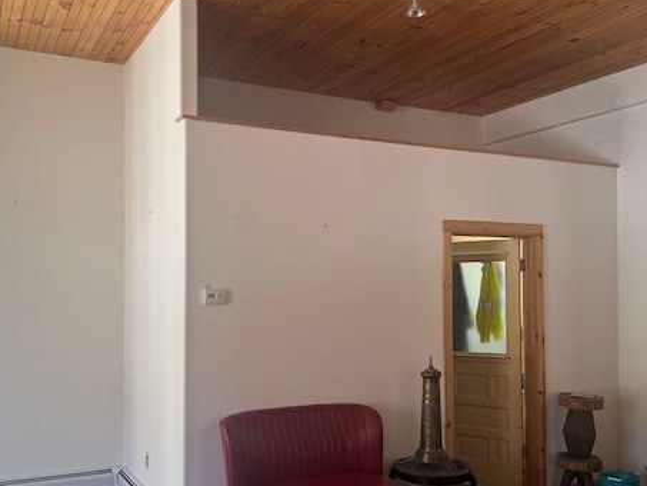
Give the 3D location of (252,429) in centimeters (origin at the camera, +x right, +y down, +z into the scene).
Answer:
(-41, 106, 374)

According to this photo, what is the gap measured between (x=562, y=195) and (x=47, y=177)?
387 centimetres

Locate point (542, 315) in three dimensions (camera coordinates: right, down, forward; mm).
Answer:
(1620, 538, 4985)

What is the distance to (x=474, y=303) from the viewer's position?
5.39m

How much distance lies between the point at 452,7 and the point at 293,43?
118 cm

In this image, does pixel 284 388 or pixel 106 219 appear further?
pixel 106 219

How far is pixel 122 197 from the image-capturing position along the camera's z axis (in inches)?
203

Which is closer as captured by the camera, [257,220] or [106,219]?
[257,220]

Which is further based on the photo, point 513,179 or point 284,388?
point 513,179

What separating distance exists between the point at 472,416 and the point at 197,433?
2530mm

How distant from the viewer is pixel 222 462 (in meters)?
3.78

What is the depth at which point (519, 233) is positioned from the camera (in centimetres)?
497

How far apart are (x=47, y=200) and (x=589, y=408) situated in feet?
13.7

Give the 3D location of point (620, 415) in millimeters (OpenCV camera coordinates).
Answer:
(2340, 1359, 5264)

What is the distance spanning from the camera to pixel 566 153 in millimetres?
5934

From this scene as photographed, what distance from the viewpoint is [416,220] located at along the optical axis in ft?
14.9

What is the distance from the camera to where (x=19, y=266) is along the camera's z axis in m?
4.80

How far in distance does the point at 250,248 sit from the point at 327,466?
4.54ft

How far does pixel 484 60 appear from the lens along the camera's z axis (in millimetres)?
5300

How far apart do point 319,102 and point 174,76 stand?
2.27m

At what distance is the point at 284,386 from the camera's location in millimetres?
4000
